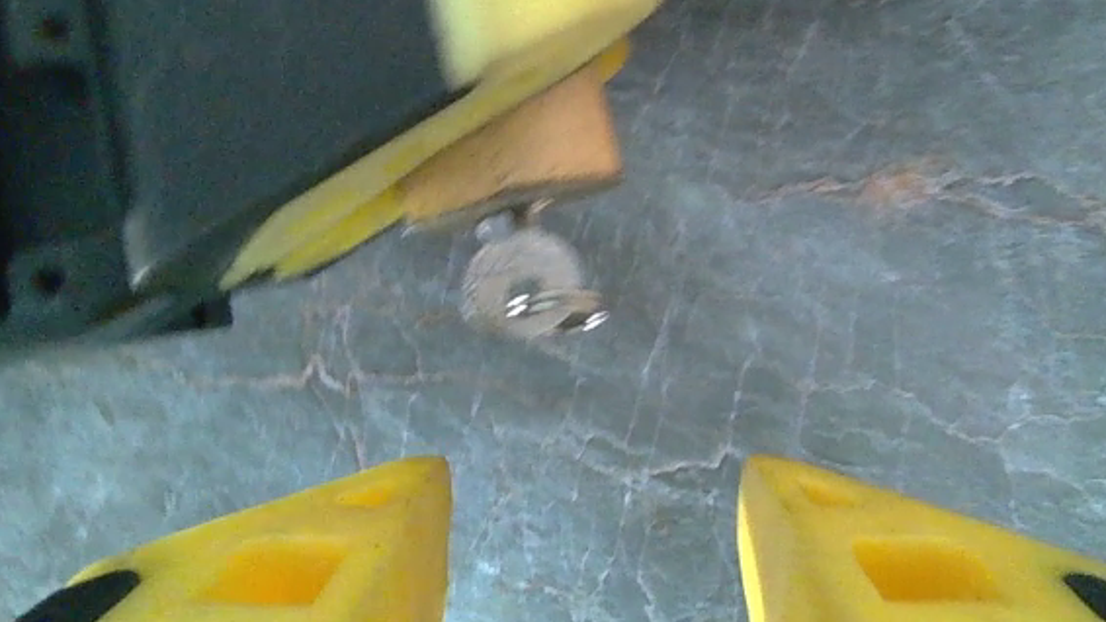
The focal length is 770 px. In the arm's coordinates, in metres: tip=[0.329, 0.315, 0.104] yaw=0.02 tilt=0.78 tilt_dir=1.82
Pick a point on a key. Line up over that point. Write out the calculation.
Key: at (530, 292)
Where the gripper would land: (679, 468)
Error right in the picture ≈ -0.009 m
Error up in the picture ≈ 0.026 m
Picture right, in the arm's axes = (cos(yaw), sin(yaw)) = (cos(0.02), sin(0.02)) = (1.000, 0.020)
Picture up, in the arm's axes = (-sin(yaw), cos(yaw)) = (-0.020, 1.000)
Move = error right * picture right + error up * picture up = -0.009 * (1.000, 0.020) + 0.026 * (-0.020, 1.000) = (-0.010, 0.026) m
Goal = tip + move = (0.329, 0.315) + (-0.010, 0.026) = (0.319, 0.341) m
Distance to move = sqrt((-0.010)^2 + 0.026^2) = 0.028 m
Already lined up (within 0.02 m)? 0.028 >= 0.02, so no
